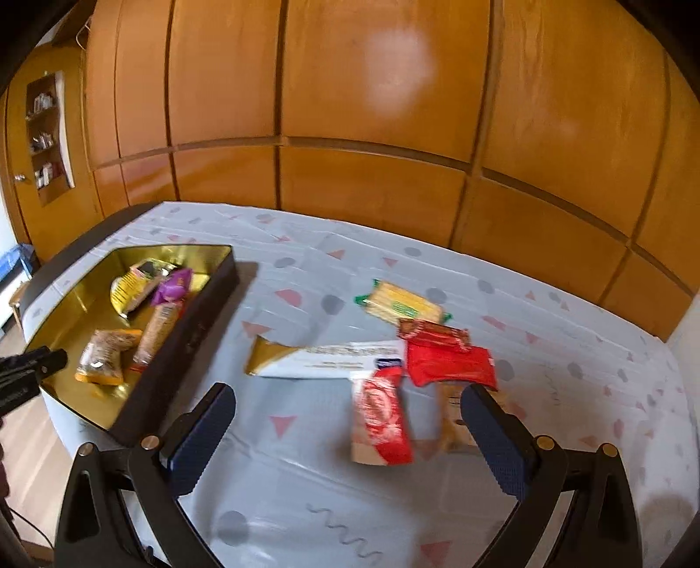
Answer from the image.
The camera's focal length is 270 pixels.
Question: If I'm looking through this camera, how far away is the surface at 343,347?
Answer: 25.9 cm.

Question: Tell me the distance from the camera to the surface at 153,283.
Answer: 31.3 cm.

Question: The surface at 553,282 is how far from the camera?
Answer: 43.2 cm.

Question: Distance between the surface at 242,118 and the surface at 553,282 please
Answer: 74.1 cm.

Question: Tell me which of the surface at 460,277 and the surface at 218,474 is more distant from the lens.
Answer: The surface at 460,277.

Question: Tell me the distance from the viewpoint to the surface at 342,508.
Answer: 15.6 cm.

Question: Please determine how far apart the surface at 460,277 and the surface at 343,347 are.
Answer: 23.9 cm.

